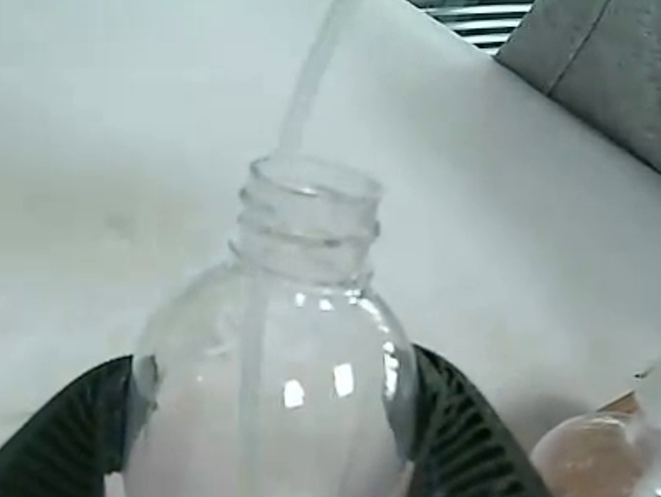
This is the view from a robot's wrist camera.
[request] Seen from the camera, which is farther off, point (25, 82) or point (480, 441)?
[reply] Looks like point (25, 82).
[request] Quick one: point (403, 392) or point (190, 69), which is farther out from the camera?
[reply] Looks like point (190, 69).
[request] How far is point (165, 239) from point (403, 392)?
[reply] roughly 0.22 m
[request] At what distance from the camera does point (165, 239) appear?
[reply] Maybe 0.32 m.
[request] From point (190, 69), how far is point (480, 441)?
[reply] It's about 0.37 m.
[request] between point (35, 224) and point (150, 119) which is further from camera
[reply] Point (150, 119) sits farther back.
